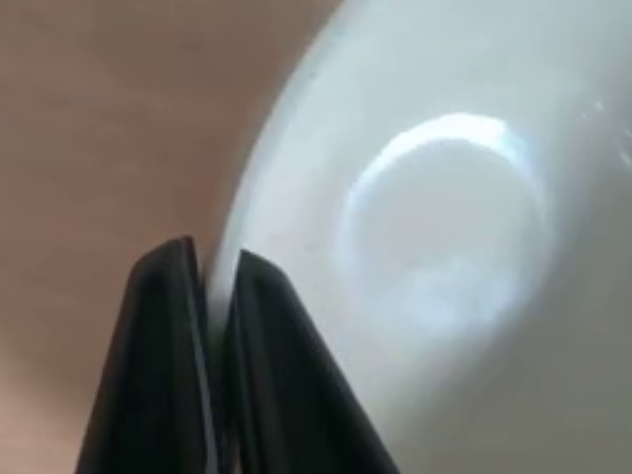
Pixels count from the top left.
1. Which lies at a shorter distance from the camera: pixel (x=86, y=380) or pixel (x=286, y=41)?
pixel (x=86, y=380)
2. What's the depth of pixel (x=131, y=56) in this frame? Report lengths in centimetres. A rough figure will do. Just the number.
18
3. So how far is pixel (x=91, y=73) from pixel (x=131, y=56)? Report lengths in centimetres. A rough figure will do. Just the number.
1
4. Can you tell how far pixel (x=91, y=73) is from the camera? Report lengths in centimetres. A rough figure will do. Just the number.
17
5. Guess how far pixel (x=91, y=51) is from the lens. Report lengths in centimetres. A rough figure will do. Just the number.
17
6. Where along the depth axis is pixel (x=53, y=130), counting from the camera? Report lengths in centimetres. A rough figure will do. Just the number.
17
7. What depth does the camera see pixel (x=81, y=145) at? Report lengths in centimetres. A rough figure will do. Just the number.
17
